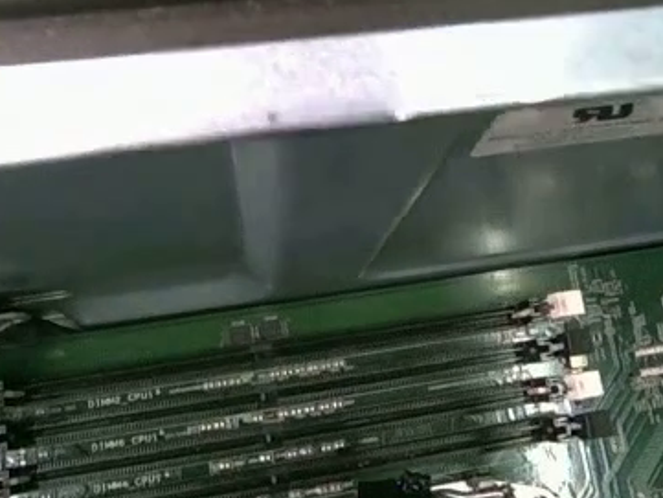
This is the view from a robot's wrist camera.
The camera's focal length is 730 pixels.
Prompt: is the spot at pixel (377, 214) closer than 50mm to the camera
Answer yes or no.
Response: no

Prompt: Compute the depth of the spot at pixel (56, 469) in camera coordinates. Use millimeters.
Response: 180mm

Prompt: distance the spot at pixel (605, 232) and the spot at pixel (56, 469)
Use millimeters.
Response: 147mm

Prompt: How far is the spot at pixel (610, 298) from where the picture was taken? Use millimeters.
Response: 205mm

